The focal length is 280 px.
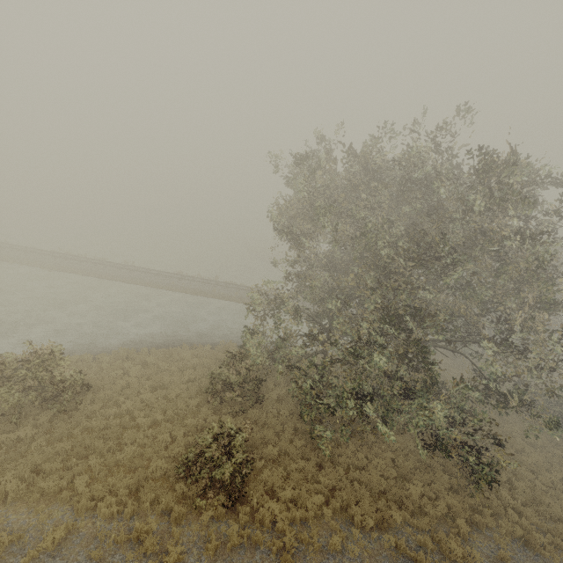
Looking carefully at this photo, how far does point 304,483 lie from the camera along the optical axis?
11750 mm

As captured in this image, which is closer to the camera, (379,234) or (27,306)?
(379,234)

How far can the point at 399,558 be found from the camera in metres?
9.90

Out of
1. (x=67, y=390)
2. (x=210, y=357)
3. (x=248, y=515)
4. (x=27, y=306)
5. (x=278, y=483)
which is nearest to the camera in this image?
(x=248, y=515)

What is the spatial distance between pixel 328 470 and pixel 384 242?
10268 mm

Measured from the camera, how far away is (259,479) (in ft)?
38.4

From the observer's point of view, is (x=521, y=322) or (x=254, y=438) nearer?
(x=521, y=322)

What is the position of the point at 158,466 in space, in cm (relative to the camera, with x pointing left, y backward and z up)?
(482, -1105, -727)

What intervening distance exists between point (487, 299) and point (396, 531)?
9.95 m

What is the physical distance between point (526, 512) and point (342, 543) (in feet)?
30.4

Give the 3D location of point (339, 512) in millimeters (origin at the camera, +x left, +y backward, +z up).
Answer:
(-2325, -11188, -9177)

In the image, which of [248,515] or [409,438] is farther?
[409,438]

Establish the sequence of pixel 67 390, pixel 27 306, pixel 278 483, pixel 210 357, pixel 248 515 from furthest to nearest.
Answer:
1. pixel 27 306
2. pixel 210 357
3. pixel 67 390
4. pixel 278 483
5. pixel 248 515

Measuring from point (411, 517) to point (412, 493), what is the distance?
923mm

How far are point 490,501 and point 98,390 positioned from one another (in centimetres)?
1981

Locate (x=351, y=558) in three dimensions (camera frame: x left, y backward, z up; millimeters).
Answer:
(-2382, -9586, -9421)

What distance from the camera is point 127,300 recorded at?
27562mm

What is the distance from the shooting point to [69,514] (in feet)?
30.0

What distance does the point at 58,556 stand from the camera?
317 inches

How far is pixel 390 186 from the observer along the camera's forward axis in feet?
36.4

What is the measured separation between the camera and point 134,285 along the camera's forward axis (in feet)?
104

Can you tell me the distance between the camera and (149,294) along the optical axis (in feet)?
99.6
